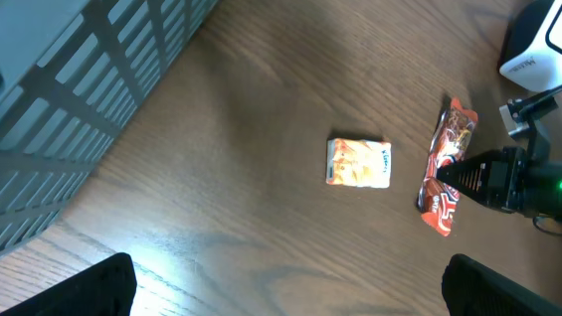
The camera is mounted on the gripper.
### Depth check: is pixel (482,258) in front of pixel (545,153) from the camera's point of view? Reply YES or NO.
NO.

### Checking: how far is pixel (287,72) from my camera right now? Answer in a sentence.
It's roughly 39.2 centimeters from the lens.

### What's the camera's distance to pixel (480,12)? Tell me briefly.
Looks like 47.5 centimeters.

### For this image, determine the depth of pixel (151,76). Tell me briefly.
Depth: 30.4 centimeters.

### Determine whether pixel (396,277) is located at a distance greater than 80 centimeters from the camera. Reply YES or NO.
NO.

